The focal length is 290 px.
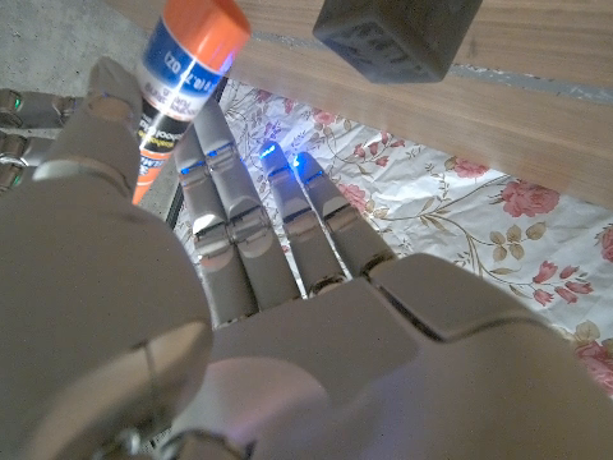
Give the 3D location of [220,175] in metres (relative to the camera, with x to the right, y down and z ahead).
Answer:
(-0.037, -0.021, 0.118)

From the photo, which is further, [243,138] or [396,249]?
[243,138]

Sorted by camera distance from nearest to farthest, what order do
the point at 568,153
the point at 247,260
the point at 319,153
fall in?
the point at 247,260 → the point at 568,153 → the point at 319,153

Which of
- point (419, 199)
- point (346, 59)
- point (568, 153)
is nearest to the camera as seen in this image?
point (346, 59)

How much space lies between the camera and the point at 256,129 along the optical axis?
0.721 m

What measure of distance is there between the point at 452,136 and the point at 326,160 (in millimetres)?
254

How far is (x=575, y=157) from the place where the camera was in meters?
0.306

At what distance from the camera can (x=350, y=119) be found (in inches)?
22.45

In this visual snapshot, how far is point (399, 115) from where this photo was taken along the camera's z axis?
421mm

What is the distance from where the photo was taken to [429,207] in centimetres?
50.3

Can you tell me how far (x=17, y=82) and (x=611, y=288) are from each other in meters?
1.020

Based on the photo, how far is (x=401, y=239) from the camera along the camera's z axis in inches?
20.34

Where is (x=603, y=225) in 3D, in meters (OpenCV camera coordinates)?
(0.363, -0.004, 0.400)

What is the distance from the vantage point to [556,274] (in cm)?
40.8

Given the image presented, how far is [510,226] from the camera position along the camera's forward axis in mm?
441

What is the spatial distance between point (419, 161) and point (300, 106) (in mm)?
286

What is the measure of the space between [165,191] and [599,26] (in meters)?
0.941

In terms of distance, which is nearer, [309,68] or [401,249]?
[309,68]

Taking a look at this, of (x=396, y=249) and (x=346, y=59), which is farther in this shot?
(x=396, y=249)

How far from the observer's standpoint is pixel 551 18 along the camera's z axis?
0.549 feet

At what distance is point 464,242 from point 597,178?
0.530 ft

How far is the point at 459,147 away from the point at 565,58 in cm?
25.2

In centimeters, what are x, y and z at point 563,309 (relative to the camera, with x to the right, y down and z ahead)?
(31.9, 9.3, 39.8)
